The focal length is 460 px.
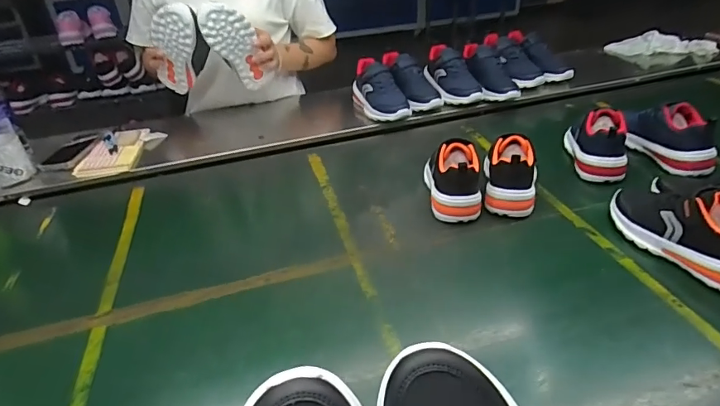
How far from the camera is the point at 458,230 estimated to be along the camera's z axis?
2.401 ft

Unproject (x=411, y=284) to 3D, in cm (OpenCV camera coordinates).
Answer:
(7.0, 11.1, 62.9)

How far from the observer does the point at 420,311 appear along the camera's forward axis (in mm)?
590

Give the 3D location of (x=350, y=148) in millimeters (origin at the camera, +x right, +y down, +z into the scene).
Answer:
(-21, -121, 1038)

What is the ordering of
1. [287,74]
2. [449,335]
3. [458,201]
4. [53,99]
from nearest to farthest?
[449,335], [458,201], [287,74], [53,99]

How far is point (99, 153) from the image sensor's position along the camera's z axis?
100.0 centimetres

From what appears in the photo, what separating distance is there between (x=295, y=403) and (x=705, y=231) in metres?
0.591

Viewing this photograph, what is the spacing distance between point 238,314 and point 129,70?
1645 mm

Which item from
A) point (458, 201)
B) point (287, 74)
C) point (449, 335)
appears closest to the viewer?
point (449, 335)

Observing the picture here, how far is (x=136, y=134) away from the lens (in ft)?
3.499

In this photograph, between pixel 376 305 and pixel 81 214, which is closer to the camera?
pixel 376 305

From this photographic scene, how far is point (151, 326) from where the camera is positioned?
60.7 cm

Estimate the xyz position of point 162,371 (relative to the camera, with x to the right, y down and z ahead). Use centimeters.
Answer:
(-23.3, 19.8, 54.6)

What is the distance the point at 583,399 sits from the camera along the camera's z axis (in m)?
0.475

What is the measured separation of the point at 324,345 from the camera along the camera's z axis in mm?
571

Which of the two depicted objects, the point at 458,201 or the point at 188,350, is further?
the point at 458,201

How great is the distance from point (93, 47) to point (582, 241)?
1920 mm

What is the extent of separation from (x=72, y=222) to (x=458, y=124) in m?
0.940

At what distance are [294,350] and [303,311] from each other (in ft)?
0.214

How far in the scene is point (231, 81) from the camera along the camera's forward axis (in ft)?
3.702

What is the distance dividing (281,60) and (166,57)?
27.1cm

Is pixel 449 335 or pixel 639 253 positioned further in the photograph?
pixel 639 253

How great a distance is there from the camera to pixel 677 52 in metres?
1.354
